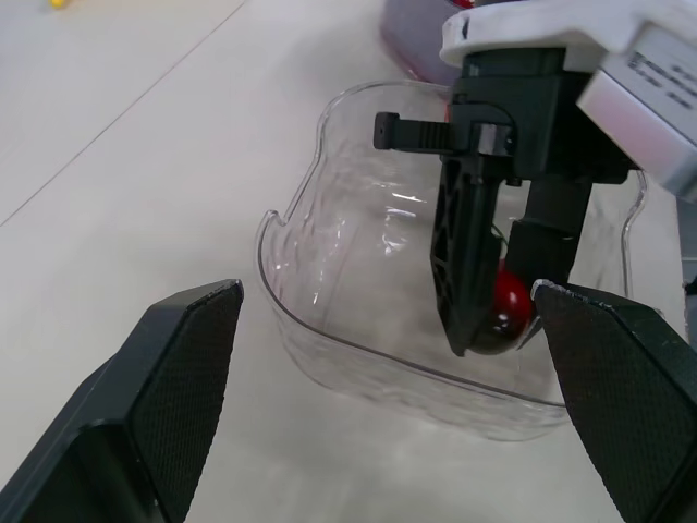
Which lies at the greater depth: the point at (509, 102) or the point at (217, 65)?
point at (217, 65)
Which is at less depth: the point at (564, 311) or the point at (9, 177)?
point at (564, 311)
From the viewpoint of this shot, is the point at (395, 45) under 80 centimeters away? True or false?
True.
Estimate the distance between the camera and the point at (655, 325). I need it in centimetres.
6.8
